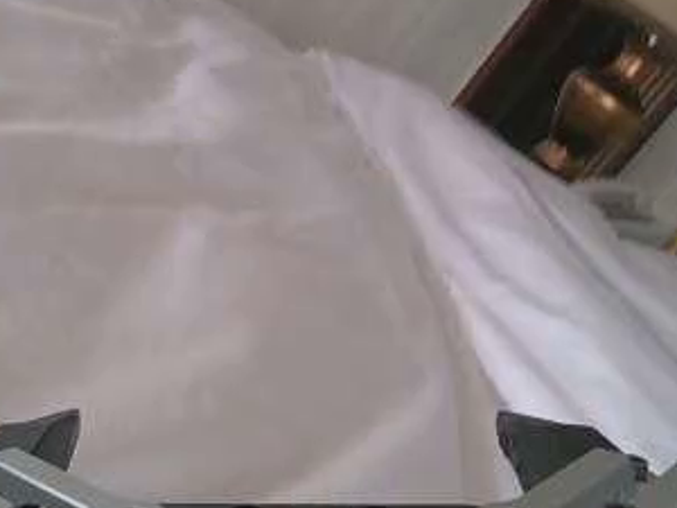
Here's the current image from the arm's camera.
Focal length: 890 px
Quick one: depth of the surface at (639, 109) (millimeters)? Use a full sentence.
From the viewpoint of this photo, the surface at (639, 109) is 2200 mm away.
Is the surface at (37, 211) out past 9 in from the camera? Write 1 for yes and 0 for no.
1
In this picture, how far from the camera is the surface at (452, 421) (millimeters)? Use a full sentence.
In this image, the depth of the surface at (452, 421) is roughly 498 mm.
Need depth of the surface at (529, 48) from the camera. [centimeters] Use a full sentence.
The z-distance from the camera to the surface at (529, 48) is 332.9 cm.
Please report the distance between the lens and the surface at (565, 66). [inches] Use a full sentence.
The surface at (565, 66) appears at a camera distance of 130.2 in.
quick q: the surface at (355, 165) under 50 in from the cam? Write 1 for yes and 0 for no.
1
